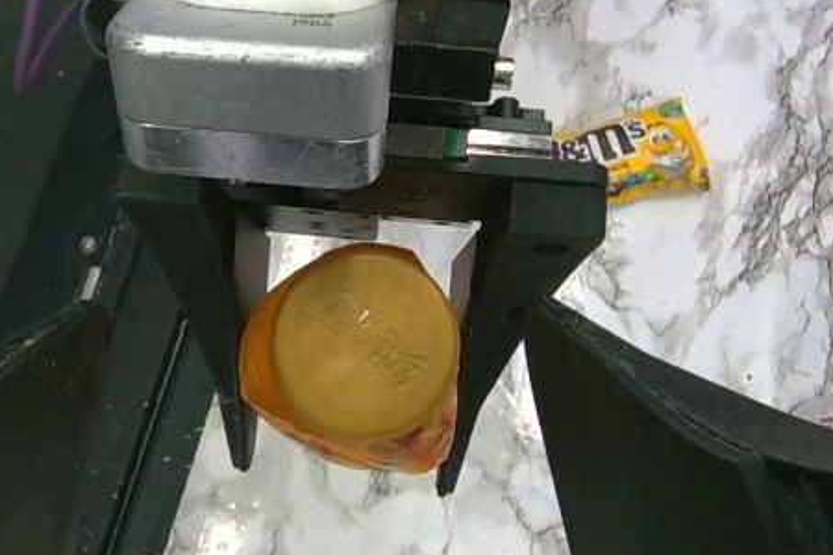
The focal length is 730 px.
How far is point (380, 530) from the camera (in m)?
0.416
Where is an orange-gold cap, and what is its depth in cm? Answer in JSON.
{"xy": [365, 328], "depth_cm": 15.0}
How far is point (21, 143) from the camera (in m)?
0.519
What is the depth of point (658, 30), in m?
0.489
